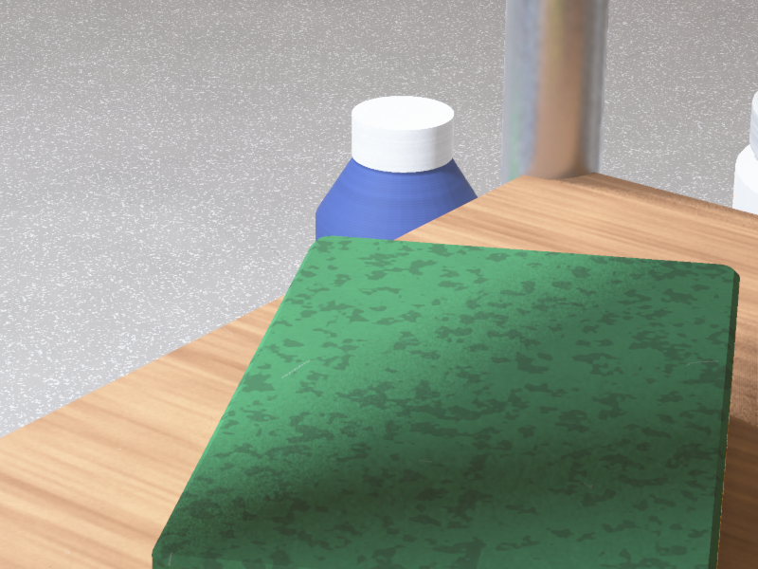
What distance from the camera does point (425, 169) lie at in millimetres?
680

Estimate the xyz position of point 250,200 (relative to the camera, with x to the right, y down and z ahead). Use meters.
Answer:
(-0.050, -0.033, 0.908)

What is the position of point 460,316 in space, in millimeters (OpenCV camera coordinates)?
(12, 5, 357)

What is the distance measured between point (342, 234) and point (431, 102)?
49mm

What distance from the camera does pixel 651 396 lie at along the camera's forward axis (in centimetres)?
33.2

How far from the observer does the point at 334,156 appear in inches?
37.56

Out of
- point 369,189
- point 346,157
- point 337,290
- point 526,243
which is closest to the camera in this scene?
point 337,290

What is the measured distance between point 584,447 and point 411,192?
0.365 m

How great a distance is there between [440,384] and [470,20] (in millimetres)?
804

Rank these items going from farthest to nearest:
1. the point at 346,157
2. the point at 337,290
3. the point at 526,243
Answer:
the point at 346,157 > the point at 526,243 > the point at 337,290

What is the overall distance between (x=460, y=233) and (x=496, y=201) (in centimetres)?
1.9

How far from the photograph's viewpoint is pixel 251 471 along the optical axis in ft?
1.018

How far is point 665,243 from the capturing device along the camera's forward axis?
0.452m

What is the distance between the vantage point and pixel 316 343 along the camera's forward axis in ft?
1.139

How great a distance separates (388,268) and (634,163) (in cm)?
58.6

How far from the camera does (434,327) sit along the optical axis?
35.3 cm

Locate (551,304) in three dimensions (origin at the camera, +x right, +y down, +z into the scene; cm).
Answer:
(2.7, 0.3, 36.1)

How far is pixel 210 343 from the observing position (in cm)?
40.9

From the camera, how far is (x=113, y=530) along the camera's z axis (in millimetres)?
349

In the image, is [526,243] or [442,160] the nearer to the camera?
[526,243]

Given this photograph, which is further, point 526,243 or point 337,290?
point 526,243

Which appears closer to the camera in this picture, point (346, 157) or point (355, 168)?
point (355, 168)
